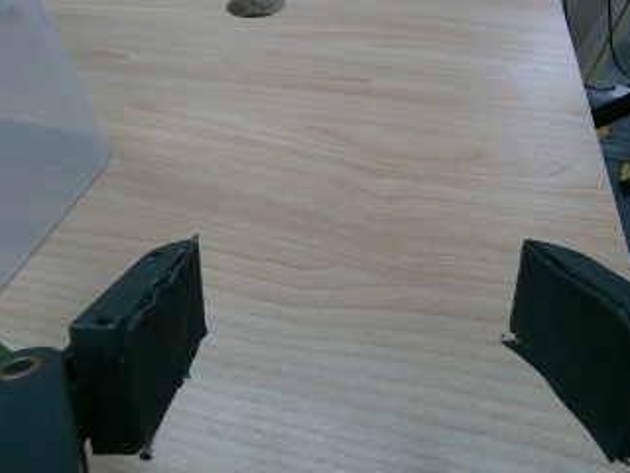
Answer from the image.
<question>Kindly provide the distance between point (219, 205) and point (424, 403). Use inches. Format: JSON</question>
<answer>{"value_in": 5.1}</answer>
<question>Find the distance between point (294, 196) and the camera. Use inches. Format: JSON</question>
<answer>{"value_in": 8.5}</answer>
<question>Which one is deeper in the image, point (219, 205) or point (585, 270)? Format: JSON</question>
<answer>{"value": "point (219, 205)"}</answer>
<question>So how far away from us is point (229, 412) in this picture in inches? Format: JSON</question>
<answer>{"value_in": 5.9}</answer>
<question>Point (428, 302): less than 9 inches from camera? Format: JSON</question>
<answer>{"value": true}</answer>
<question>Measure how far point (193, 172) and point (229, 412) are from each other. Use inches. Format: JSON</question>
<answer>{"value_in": 5.1}</answer>
